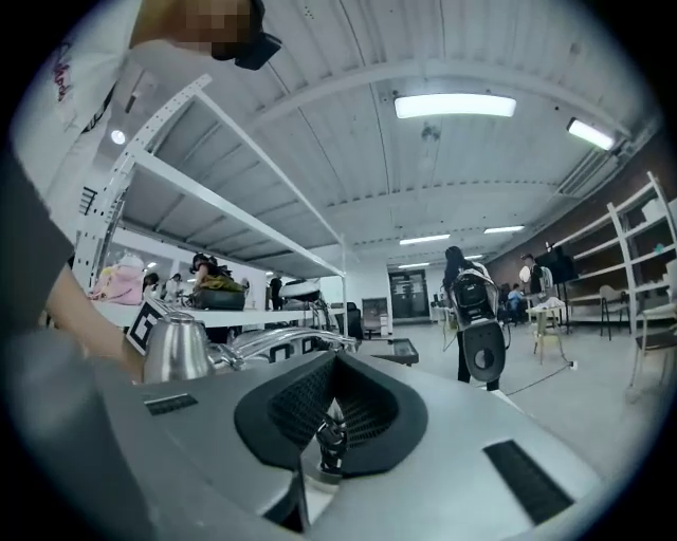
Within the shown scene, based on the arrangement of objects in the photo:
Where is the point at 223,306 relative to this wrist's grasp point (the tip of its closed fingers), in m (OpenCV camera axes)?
(-0.644, 0.163, 0.669)

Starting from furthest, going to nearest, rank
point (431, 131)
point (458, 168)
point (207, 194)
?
point (458, 168), point (431, 131), point (207, 194)

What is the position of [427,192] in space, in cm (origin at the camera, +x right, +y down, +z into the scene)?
(147.9, -126.8, 231.1)

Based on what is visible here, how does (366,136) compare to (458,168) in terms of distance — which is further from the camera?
(458,168)

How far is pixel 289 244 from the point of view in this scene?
3.106 feet

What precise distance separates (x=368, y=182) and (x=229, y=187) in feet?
6.54

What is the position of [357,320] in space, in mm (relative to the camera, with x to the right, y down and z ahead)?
(318, 916, 2726)

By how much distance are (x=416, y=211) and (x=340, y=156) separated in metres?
2.02

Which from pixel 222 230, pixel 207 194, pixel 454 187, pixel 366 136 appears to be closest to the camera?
pixel 207 194

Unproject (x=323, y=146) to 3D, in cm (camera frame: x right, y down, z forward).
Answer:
(-18.9, -147.0, 163.2)

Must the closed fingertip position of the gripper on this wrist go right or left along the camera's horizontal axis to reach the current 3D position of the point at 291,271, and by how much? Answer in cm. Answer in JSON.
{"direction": "left", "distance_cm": 46.5}

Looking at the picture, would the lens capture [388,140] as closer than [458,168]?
Yes

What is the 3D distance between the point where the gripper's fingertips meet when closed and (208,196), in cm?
66.4

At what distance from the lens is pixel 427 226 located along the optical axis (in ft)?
11.95

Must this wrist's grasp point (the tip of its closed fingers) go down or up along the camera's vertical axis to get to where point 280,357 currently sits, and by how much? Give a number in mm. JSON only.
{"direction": "down", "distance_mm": 532}

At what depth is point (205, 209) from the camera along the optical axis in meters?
0.52

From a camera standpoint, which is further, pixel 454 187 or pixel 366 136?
pixel 454 187

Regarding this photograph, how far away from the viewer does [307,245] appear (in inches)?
79.12

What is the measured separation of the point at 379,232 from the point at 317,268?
2913 millimetres

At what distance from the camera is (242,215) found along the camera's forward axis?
61.6 cm

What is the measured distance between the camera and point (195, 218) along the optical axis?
0.56 m

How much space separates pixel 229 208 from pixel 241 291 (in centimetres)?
55.9

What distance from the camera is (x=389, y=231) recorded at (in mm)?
3934

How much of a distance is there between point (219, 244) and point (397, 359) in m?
1.47

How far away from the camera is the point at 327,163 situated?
1895 mm

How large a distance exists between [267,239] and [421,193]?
8.411ft

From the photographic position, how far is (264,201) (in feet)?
3.61
